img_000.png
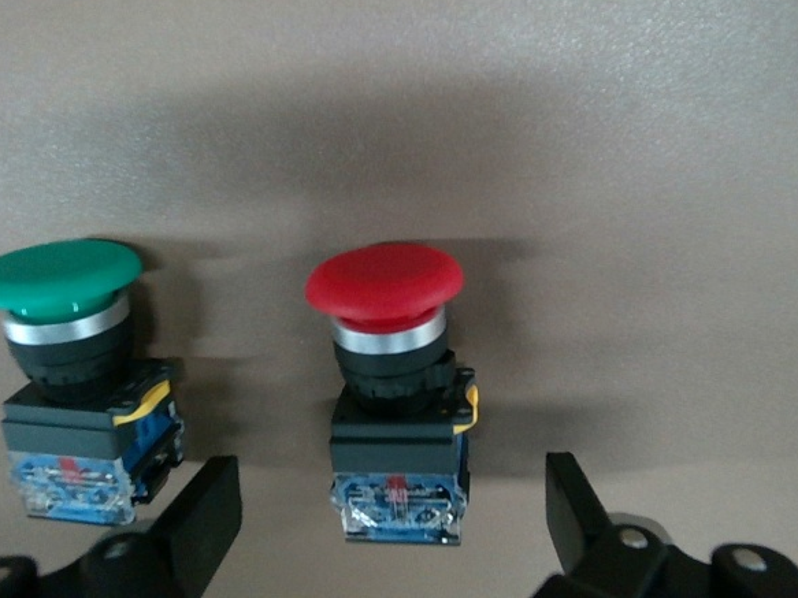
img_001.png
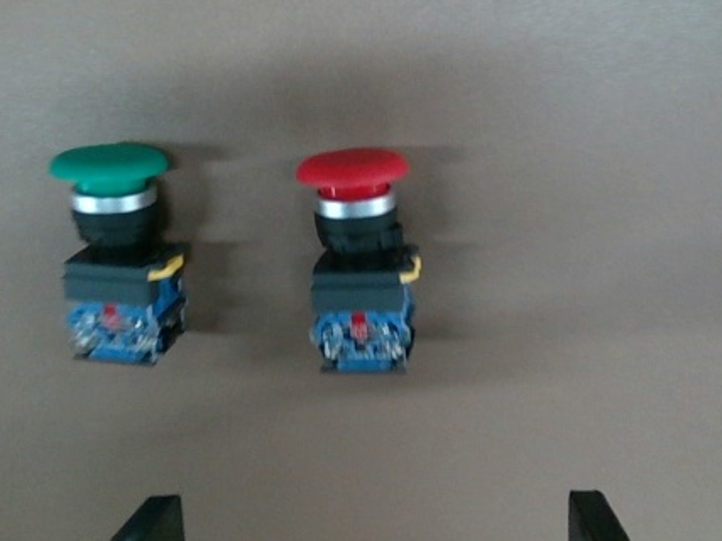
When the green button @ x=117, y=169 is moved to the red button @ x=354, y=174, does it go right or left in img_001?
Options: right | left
right

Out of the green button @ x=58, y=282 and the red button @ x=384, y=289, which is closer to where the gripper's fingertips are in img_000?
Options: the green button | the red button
the red button

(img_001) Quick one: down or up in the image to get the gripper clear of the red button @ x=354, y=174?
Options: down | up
down

